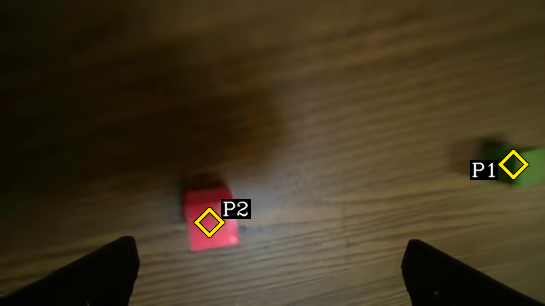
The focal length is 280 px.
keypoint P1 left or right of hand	right
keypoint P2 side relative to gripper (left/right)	left
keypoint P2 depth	14.8 cm
